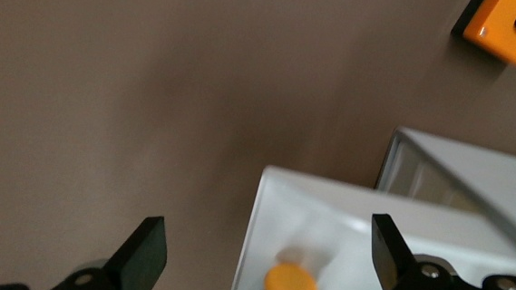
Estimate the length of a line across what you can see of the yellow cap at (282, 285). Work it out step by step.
Physical size ≈ 3.7 cm
Edges: (264, 285), (316, 285)
Size in the image = 316 − 264 = 52 px
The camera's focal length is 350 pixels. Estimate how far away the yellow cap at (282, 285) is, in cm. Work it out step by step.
Depth = focal length × physical size ÷ size in the image = 350 × 3.7 ÷ 52 = 24.9 cm
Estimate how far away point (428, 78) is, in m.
0.456
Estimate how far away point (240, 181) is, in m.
0.483
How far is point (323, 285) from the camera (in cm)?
25.5
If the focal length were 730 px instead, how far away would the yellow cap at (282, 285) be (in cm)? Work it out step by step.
Depth = focal length × physical size ÷ size in the image = 730 × 3.7 ÷ 52 = 51.9 cm
